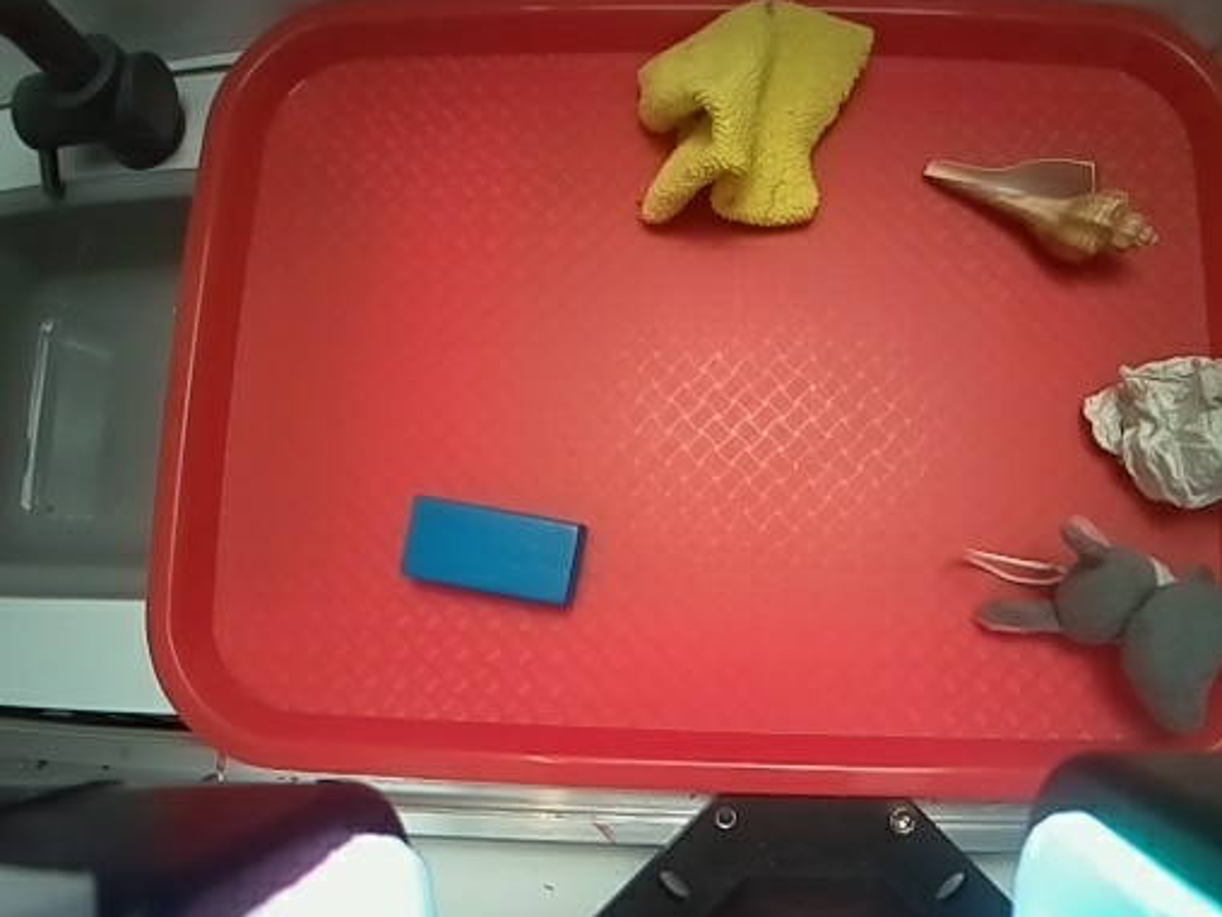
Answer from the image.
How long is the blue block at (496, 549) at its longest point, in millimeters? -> 69 mm
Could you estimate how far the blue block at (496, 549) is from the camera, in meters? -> 0.302 m
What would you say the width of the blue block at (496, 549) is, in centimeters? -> 3.1 cm
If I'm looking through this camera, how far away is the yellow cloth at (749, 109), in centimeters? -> 30.1 cm
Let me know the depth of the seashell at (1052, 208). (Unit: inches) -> 12.1 in
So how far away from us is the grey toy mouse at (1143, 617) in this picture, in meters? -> 0.272 m
